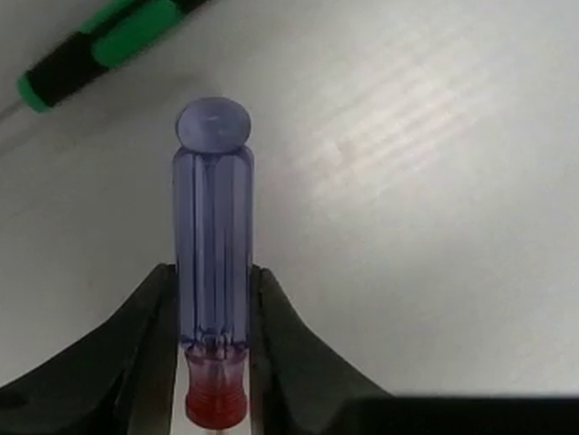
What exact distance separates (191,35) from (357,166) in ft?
0.163

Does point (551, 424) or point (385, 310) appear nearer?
point (551, 424)

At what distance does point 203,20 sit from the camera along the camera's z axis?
0.147 m

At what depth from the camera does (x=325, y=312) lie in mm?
170

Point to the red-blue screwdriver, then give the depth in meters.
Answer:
(211,235), 0.133 meters

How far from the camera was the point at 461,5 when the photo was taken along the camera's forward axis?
0.151m

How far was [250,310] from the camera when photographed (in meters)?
0.114

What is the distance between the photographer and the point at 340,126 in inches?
6.18

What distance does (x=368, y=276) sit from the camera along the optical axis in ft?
0.552

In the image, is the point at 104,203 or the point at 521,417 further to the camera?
the point at 104,203

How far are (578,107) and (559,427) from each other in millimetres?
142

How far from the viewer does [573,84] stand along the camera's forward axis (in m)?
0.159

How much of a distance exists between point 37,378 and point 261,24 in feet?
0.316

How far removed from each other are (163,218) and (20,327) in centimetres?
4.8

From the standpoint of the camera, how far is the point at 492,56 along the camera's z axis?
0.509 feet

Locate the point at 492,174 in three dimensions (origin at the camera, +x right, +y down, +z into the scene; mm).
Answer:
(49, -10, 163)

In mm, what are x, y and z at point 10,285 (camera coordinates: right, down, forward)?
(-71, 17, 162)
